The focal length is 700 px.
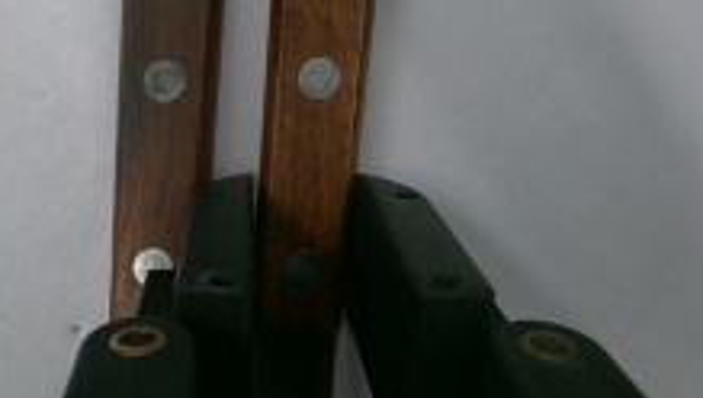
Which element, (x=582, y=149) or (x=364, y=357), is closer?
(x=364, y=357)

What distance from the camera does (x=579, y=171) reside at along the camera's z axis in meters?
0.11

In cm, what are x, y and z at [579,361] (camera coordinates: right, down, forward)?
(2.0, 1.4, 6.7)

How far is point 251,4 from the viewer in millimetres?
106

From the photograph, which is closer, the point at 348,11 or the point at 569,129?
the point at 348,11

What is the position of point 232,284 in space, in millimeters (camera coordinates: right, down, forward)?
(-12, 8, 68)

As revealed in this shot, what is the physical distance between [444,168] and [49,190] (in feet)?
0.20

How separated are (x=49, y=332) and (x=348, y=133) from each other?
0.06 meters

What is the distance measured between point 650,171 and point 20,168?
0.10 meters

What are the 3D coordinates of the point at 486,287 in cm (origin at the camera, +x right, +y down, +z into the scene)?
(1.3, 0.9, 7.2)

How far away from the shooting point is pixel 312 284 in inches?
3.44

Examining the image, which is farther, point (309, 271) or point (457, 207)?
point (457, 207)

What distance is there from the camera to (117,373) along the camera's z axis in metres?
0.06

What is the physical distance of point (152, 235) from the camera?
0.08 m

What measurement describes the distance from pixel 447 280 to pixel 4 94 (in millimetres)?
71

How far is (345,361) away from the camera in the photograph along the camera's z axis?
3.71 inches

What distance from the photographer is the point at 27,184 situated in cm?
10.0

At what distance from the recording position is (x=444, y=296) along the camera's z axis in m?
0.07

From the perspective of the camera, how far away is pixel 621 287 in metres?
0.12

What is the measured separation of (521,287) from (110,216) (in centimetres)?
6.4
